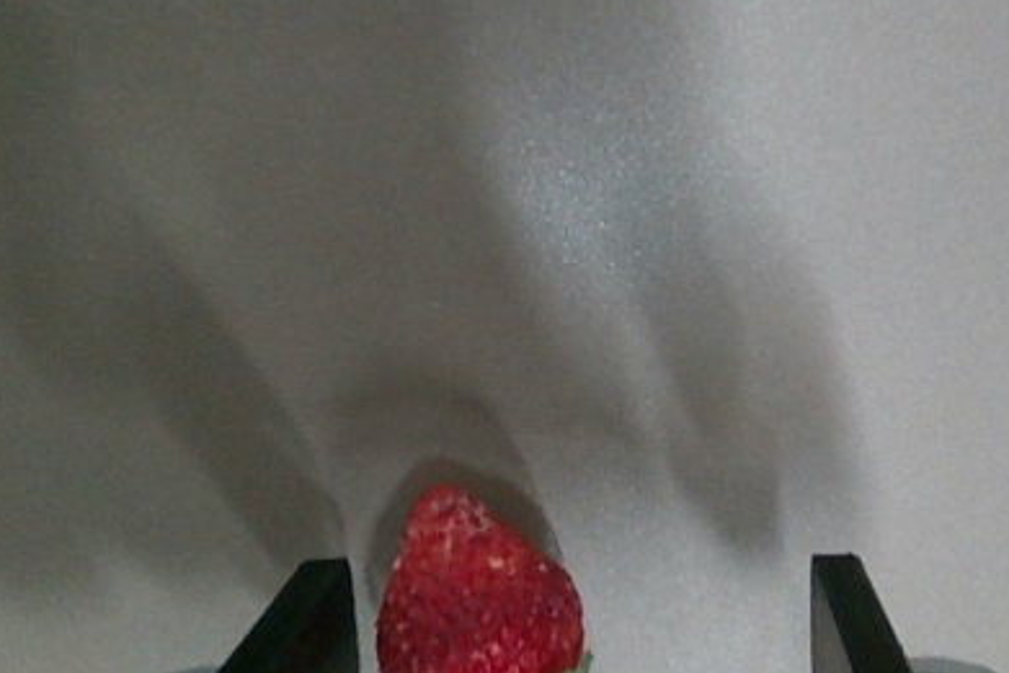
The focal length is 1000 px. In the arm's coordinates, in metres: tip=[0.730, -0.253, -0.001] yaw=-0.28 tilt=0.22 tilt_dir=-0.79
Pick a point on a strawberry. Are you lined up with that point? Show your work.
Strawberry: at (481, 638)
Spot straight below the gripper: (585, 630)
Gap right in the image ≈ -0.017 m
Gap up in the image ≈ 0.013 m
Image right, in the arm's axes = (cos(yaw), sin(yaw)) = (cos(-0.28), sin(-0.28)) = (0.961, -0.276)
Image up, in the arm's axes = (-sin(yaw), cos(yaw)) = (0.276, 0.961)
Move = gap right · image right + gap up · image up = -0.017 · (0.961, -0.276) + 0.013 · (0.276, 0.961) = (-0.013, 0.017) m
New position = tip + move = (0.730, -0.253) + (-0.013, 0.017) = (0.717, -0.236) m
Length of the move = √((-0.013)² + 0.017²) = 0.021 m
Lined up (within 0.02 m)? 0.021 ≥ 0.02, so no
